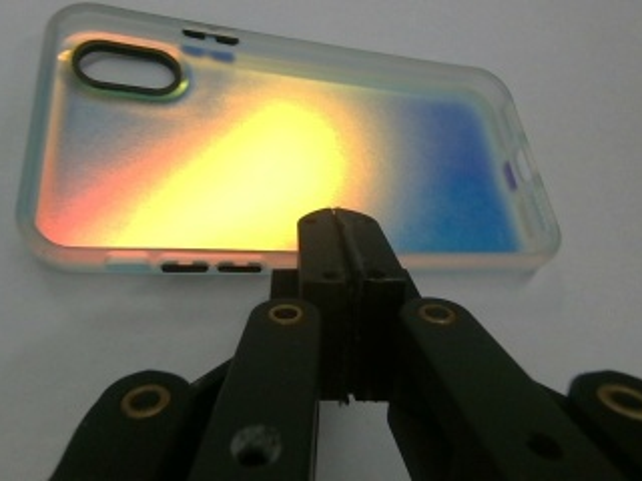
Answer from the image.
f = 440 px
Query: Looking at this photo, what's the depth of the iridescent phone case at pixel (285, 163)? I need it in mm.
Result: 127 millimeters.
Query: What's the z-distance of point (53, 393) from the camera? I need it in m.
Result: Somewhere near 0.089 meters.
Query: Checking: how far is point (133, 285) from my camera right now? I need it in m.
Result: Depth: 0.104 meters.
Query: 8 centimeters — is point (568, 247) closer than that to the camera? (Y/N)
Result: N
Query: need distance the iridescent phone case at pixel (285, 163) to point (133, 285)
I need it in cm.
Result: 5.4 centimeters
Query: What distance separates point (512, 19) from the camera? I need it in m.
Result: About 0.199 meters from the camera.
